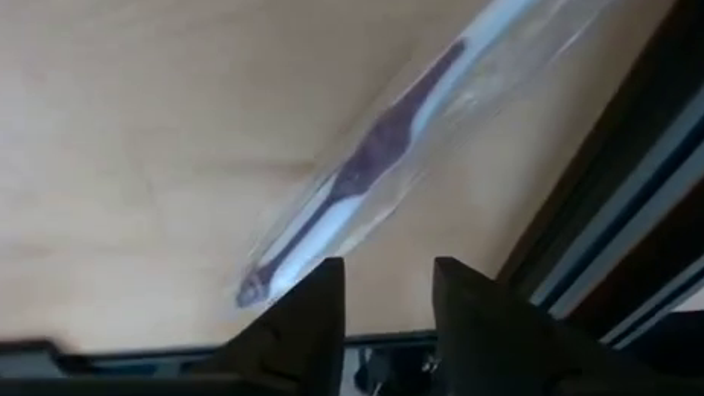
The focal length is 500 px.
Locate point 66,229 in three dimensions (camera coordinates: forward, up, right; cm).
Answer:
(17.6, -1.1, -10.4)

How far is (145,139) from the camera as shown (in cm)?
14.4

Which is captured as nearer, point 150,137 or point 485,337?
point 485,337

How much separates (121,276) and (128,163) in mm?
77

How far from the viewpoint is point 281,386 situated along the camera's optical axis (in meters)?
0.052

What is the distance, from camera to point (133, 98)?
0.427ft

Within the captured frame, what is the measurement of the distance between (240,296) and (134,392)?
0.209 meters

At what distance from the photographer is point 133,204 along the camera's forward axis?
169 mm

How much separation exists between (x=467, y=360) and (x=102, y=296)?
0.189 m

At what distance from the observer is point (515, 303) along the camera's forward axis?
0.264ft

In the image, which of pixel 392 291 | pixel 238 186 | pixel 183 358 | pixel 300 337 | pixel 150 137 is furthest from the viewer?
pixel 183 358

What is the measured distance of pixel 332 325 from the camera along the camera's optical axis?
76mm

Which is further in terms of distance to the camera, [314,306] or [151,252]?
[151,252]

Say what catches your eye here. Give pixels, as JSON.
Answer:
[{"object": "wrapped toothbrush", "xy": [415, 128]}]

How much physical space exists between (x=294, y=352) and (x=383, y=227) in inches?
5.48

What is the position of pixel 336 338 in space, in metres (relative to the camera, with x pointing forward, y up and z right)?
(0.081, -0.023, -0.003)

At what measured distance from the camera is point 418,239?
0.213 m

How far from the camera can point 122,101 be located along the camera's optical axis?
0.131 meters
